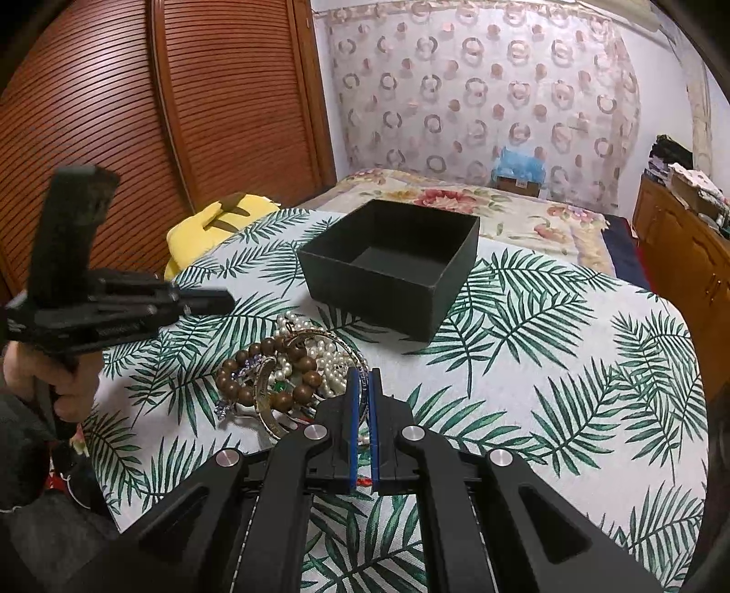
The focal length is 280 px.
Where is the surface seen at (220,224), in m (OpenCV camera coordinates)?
(-0.388, -0.227, 0.667)

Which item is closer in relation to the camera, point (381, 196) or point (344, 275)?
point (344, 275)

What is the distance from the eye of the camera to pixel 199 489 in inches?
2.03

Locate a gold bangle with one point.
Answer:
[267,402]

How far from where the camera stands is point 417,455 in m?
0.072

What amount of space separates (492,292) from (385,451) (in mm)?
218

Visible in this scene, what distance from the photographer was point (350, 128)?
1956 mm

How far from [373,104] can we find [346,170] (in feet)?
2.150

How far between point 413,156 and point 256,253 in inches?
76.85

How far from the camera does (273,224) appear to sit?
439 mm

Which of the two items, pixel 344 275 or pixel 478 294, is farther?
pixel 478 294

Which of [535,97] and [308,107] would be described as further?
[535,97]

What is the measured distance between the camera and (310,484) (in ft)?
0.213

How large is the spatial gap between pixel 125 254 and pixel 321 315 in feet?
2.651

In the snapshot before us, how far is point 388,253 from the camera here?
319mm

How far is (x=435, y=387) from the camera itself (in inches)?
7.33

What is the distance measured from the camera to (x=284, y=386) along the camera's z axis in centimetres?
18.3

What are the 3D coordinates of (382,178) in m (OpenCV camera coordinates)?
(0.097, -0.661, 1.324)
